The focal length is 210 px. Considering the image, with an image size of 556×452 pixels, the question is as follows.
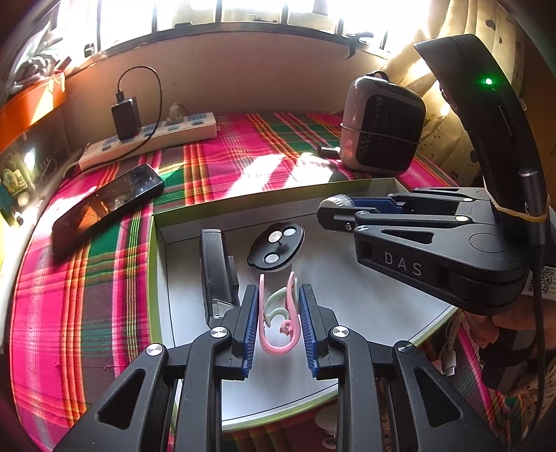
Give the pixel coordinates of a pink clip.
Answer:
[274,344]

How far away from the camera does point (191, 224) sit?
0.16m

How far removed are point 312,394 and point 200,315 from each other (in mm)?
89

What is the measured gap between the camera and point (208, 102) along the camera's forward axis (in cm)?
38.3

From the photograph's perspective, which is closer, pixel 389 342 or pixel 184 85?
pixel 389 342

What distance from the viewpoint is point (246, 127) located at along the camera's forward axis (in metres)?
0.35

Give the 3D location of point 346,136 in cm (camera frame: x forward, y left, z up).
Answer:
(23.9, -8.6, 12.6)

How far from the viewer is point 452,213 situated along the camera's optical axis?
4.06 inches

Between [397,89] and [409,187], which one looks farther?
[409,187]

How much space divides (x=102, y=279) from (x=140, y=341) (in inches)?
2.81

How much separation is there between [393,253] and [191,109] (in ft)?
1.56

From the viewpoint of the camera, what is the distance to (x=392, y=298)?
0.15 m

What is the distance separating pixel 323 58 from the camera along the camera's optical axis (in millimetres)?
358

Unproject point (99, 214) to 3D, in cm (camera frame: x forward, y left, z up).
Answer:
(16.9, 19.0, 2.3)

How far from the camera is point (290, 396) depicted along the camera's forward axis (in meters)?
0.10

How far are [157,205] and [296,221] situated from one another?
14.5 cm

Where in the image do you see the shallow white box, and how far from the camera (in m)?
(163, 278), 0.137 m

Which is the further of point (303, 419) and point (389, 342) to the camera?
point (389, 342)

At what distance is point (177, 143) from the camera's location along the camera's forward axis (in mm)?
289
